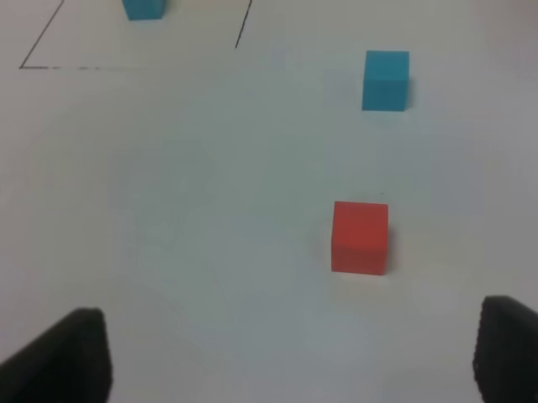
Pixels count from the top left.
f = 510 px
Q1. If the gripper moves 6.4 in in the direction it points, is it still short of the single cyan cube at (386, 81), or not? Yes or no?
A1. yes

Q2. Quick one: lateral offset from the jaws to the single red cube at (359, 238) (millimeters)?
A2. 69 mm right or so.

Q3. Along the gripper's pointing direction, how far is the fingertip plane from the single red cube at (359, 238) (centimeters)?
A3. The single red cube at (359, 238) is 23.0 cm ahead.

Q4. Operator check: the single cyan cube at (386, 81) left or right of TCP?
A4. Right.

